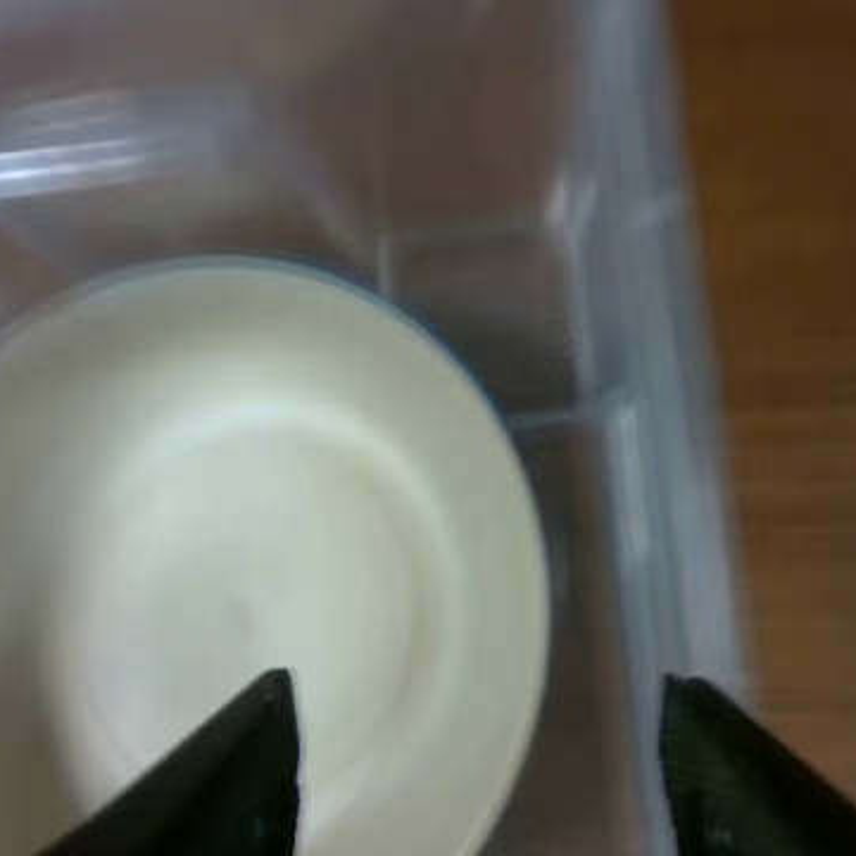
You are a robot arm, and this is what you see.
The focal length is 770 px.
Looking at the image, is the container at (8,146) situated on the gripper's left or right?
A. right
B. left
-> B. left
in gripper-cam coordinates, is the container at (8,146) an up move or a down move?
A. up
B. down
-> A. up
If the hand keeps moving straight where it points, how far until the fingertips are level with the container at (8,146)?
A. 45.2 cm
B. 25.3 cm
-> B. 25.3 cm
